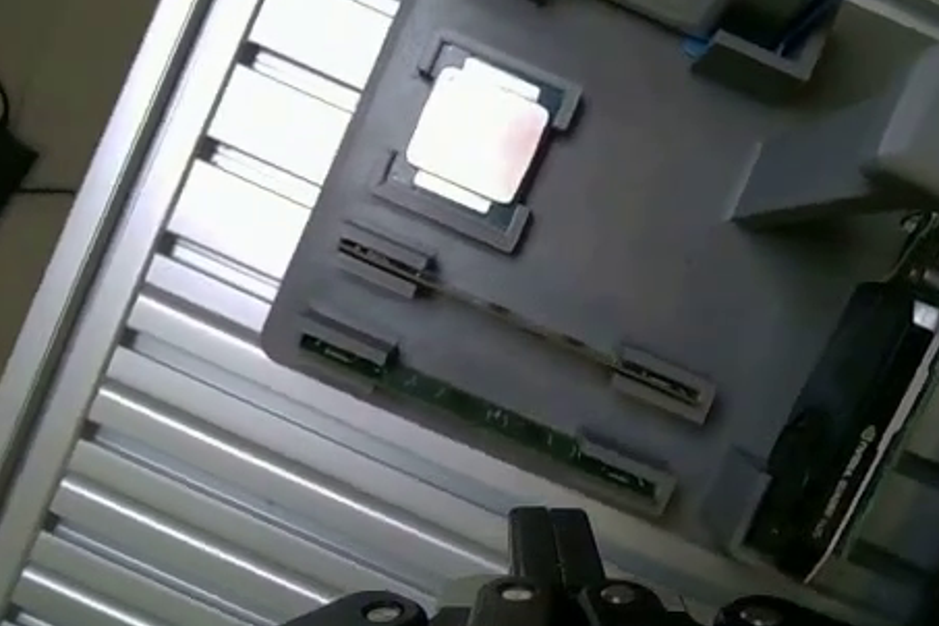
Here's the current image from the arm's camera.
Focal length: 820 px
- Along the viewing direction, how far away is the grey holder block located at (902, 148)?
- 16.5 cm
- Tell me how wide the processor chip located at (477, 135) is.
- 4.3 cm
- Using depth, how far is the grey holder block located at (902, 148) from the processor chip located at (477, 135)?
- 15.4 cm
